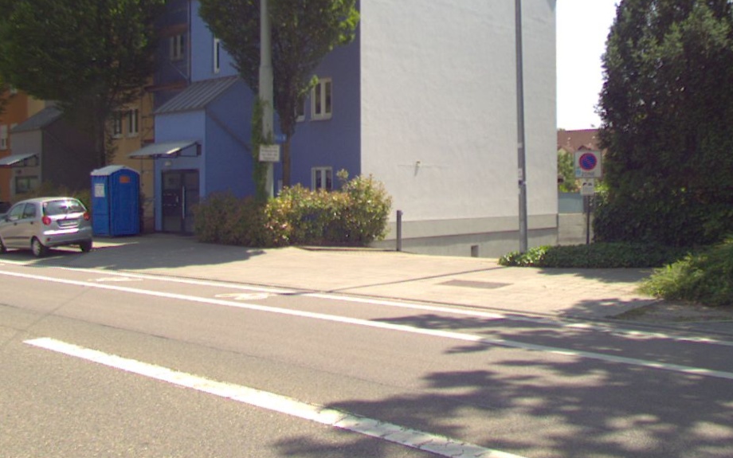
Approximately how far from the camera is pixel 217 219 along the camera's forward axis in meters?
21.7

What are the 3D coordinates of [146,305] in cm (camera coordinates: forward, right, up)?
(1091, -297, -100)

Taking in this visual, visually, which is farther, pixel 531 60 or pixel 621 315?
pixel 531 60

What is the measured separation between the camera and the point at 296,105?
22.2 meters

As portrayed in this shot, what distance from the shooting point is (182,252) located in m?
21.2

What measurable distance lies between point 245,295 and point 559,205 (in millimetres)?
22293

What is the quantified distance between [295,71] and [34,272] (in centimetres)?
845

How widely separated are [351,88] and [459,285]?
11.6 meters

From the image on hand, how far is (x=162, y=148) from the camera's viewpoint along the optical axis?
25586 millimetres

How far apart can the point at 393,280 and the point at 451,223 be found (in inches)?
509

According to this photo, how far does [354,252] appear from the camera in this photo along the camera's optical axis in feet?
70.4

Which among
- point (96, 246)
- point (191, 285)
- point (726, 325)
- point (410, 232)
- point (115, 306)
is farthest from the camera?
point (410, 232)

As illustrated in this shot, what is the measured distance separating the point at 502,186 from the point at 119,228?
529 inches

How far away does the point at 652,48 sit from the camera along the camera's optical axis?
48.7 ft

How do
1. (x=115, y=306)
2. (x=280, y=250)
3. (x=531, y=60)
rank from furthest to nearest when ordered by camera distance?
(x=531, y=60), (x=280, y=250), (x=115, y=306)

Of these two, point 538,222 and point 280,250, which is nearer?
point 280,250

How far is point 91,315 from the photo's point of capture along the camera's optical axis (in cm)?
977

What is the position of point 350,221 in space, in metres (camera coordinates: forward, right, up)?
(22.47, -0.45, 0.22)

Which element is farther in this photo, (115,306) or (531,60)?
(531,60)

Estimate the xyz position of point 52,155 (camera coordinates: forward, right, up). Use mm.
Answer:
(32809, -12880, 2962)

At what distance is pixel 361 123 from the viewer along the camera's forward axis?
23.6 m

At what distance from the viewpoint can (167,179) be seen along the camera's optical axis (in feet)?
87.4

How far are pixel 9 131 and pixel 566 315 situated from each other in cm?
3706
